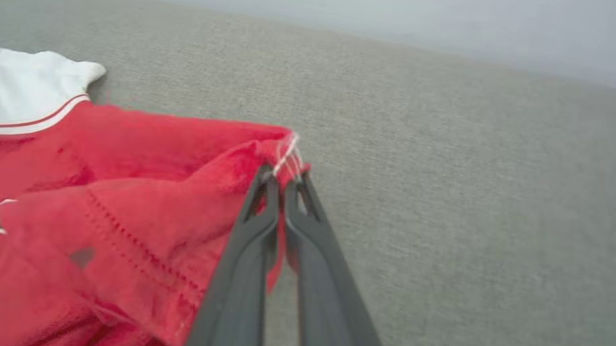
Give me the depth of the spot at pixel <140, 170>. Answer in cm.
Approx. 19.7 cm
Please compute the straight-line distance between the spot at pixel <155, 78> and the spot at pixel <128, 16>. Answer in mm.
Approx. 126 mm
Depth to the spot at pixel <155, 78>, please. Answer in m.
Approx. 0.271 m
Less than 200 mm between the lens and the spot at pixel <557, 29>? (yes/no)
No
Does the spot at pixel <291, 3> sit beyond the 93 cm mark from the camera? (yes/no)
No
